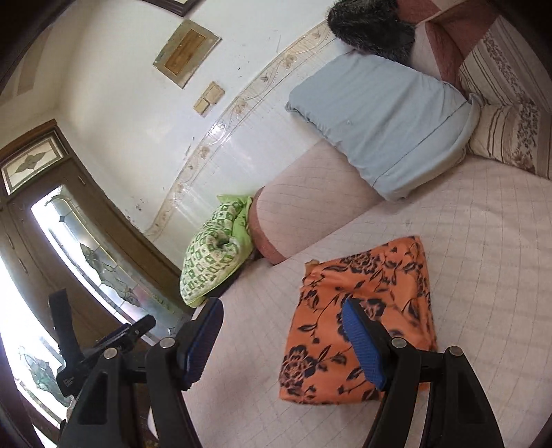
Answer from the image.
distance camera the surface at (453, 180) 334 mm
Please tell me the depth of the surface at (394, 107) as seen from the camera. 365 mm
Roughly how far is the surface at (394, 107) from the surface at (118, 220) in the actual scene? 1647 mm
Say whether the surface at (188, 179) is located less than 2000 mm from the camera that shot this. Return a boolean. true
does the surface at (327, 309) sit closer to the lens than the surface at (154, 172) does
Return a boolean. true
